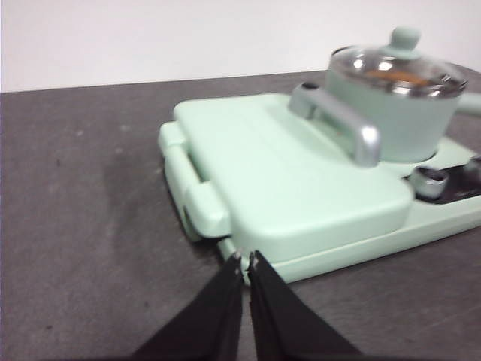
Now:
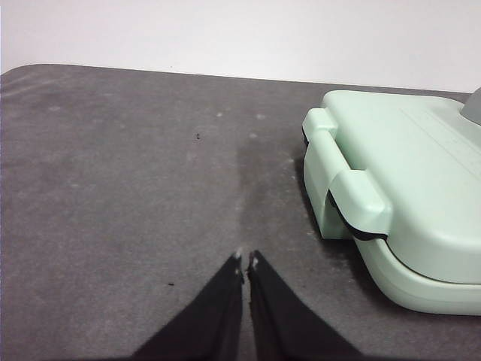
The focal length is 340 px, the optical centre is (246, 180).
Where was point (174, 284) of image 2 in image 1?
[53, 327]
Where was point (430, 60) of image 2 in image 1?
[275, 48]
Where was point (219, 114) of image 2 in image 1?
[80, 133]
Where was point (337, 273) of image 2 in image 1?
[207, 270]
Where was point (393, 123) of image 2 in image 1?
[232, 130]
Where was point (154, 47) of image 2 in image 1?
out of view
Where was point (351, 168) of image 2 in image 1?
[201, 179]
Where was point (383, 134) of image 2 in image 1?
[223, 143]
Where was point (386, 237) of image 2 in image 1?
[230, 236]
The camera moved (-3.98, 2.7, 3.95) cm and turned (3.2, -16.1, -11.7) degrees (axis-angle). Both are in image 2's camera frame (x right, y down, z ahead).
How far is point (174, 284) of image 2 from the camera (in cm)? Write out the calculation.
Match in image 1: (53, 327)
Lens distortion: small
With the camera's turn undone = (53, 327) rotated by (-3.2, 16.1, 11.7) degrees = (137, 302)
Shift in x = 137 - 174 = -37 px
Pixels from centre = 137 - 246 = -109 px
Depth = (focal length * move right - pixels from centre * move ahead) / shift = (340 * (-3.98) - (-109) * 3.95) / (-37) = (-1353.2 - (-430.55)) / (-37) = -922.65 / (-37) = 24.9 cm
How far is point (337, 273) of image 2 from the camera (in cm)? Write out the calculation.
Match in image 1: (207, 270)
Lens distortion: small
With the camera's turn undone = (207, 270) rotated by (-3.2, 16.1, 11.7) degrees = (283, 290)
Shift in x = 283 - 337 = -54 px
Pixels from centre = 283 - 246 = 37 px
Depth = (focal length * move right - pixels from centre * move ahead) / shift = (340 * (-3.98) - 37 * 3.95) / (-54) = (-1353.2 - 146.15) / (-54) = -1499.35 / (-54) = 27.8 cm
